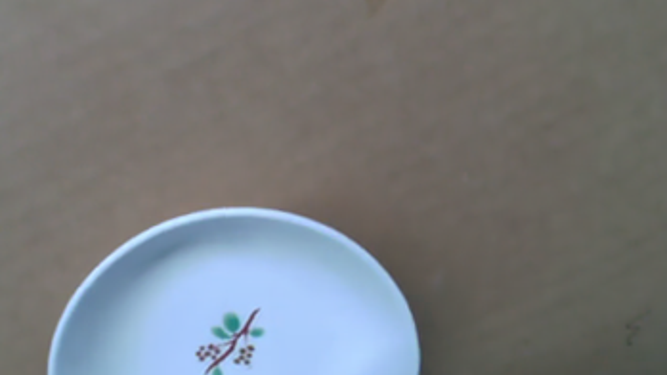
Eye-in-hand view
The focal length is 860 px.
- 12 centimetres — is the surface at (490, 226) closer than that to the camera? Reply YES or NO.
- NO
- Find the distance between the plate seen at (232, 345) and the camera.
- Estimated at 22.7 centimetres.
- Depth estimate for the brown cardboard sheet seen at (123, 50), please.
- It's roughly 21.4 centimetres from the lens.
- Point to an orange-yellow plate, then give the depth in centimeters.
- I can't spot any orange-yellow plate.
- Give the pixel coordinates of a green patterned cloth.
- I can't see the green patterned cloth here.
